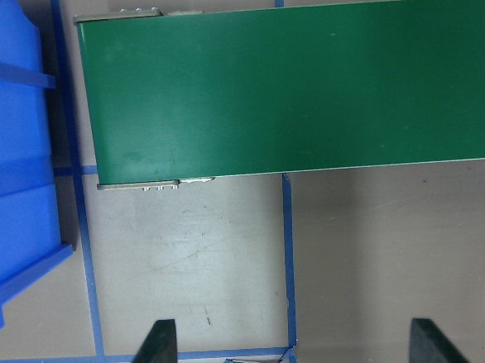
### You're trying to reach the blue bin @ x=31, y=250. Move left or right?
left

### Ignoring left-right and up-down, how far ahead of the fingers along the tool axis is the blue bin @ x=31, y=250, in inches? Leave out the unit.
8.7

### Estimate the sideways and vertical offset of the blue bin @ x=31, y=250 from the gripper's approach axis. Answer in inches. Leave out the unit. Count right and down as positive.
[-9.8, 1.1]

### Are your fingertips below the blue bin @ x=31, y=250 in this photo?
yes

